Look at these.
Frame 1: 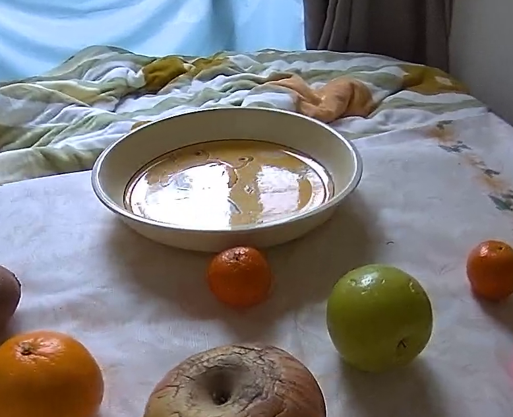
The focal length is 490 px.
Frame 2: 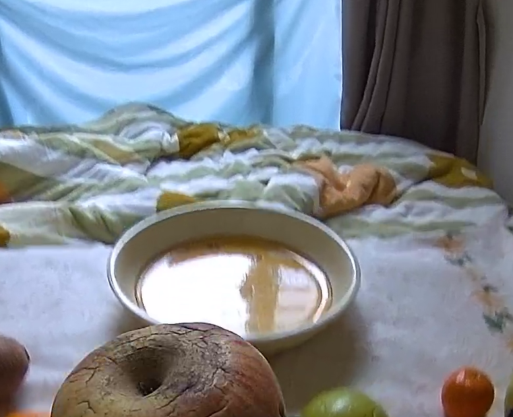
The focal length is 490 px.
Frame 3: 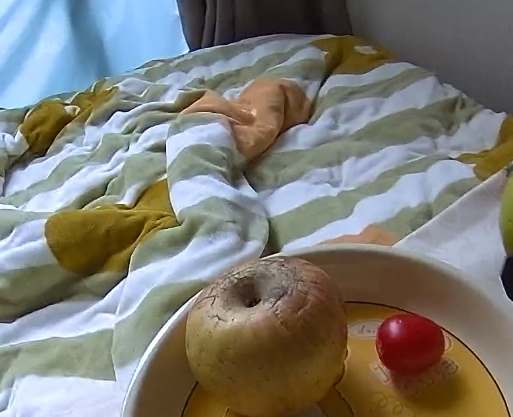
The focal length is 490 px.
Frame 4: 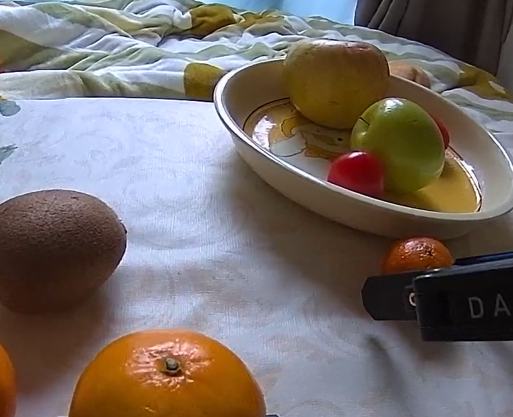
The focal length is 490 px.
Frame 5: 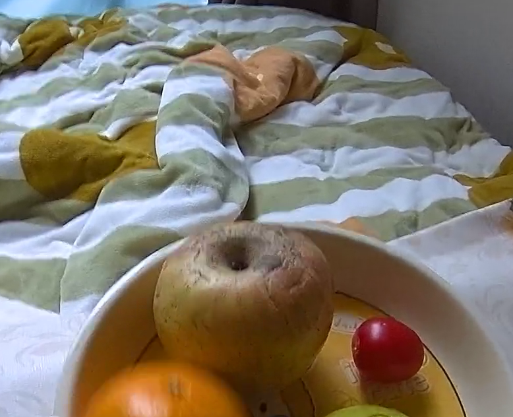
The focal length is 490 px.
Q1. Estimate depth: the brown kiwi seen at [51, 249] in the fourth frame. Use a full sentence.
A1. The camera sees the brown kiwi seen at [51, 249] in the fourth frame at a depth of 17.3cm.

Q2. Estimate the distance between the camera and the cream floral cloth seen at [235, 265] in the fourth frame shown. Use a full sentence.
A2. The cream floral cloth seen at [235, 265] in the fourth frame shown appears at a camera distance of 22.3cm.

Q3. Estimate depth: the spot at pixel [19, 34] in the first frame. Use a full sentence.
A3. The spot at pixel [19, 34] in the first frame lies at roughly 142.5cm from the camera.

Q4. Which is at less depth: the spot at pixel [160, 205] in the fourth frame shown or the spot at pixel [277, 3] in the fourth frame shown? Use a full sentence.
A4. In the depth comparison of the spot at pixel [160, 205] in the fourth frame shown and the spot at pixel [277, 3] in the fourth frame shown, the closer one is the spot at pixel [160, 205] in the fourth frame shown.

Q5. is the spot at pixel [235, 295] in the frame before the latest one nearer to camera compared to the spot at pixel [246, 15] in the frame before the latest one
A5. yep

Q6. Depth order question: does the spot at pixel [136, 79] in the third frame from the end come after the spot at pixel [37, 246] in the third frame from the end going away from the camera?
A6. yep

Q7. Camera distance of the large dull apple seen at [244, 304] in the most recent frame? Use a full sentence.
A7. The large dull apple seen at [244, 304] in the most recent frame sits 16.5cm from the camera.

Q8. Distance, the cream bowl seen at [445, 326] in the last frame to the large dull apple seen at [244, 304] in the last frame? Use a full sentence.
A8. From the cream bowl seen at [445, 326] in the last frame to the large dull apple seen at [244, 304] in the last frame it is 11.6cm.

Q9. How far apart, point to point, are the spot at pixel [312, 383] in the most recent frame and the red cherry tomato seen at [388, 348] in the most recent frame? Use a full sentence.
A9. Measured point to point, the spot at pixel [312, 383] in the most recent frame and the red cherry tomato seen at [388, 348] in the most recent frame are 3.7cm apart.

